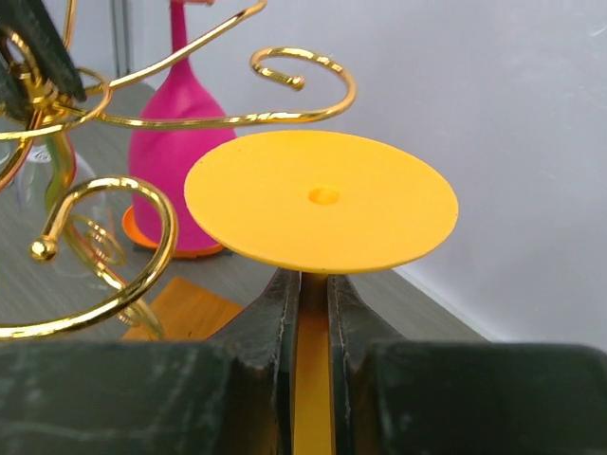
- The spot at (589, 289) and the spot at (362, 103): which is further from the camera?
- It's the spot at (362, 103).
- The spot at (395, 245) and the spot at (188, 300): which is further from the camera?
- It's the spot at (188, 300).
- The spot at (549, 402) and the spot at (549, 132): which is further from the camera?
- It's the spot at (549, 132).
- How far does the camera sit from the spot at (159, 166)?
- The camera is 44.4 centimeters from the spot at (159, 166).
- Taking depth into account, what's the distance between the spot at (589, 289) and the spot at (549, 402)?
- About 55.6 centimeters, straight-line.
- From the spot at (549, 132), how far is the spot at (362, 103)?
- About 24.4 centimeters apart.
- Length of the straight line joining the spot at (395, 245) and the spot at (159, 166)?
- Roughly 39.4 centimeters.
